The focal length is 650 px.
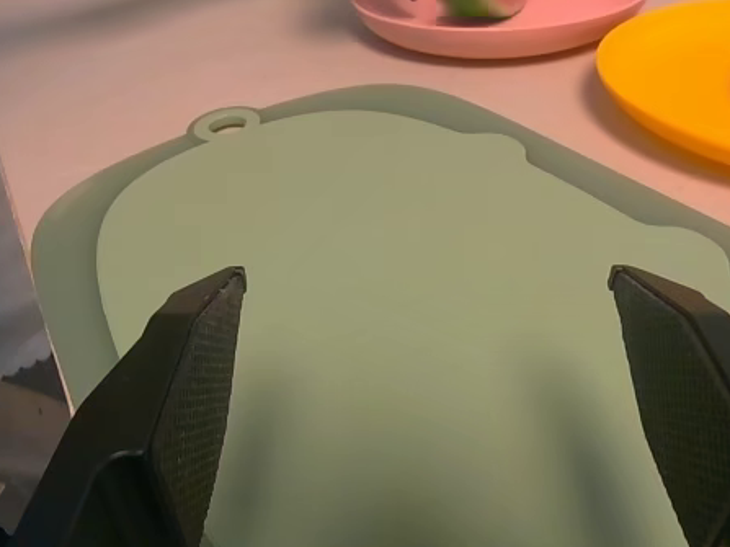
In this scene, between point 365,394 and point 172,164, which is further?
point 172,164

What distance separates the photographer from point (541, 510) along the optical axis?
162 millimetres

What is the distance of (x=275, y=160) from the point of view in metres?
0.299

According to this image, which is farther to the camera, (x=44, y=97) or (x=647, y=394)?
(x=44, y=97)

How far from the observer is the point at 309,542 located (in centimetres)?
16.0

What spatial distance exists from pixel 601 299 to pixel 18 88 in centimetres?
38.3

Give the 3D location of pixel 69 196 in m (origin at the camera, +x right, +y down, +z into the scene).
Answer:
(-0.134, -0.035, 0.292)

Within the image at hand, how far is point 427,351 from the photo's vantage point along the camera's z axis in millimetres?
203

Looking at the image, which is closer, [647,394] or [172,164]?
[647,394]

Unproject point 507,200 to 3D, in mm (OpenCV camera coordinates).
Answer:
(57, -30, 259)

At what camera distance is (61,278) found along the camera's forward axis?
0.249 metres

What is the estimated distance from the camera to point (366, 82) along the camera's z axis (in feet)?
1.180

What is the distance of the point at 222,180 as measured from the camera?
289 millimetres

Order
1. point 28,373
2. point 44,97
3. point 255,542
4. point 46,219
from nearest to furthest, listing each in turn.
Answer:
point 255,542 → point 46,219 → point 44,97 → point 28,373

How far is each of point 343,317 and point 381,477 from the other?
61mm

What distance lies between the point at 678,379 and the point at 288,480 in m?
0.108

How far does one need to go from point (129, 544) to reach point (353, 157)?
229 millimetres

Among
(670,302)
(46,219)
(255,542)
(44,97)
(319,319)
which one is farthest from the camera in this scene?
(44,97)

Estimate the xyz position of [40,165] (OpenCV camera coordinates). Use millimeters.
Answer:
(-166, -55, 328)

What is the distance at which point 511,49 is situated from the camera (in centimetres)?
35.5

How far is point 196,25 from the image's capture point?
46.4 cm

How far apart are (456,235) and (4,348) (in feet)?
3.695

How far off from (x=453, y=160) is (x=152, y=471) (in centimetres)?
22.6
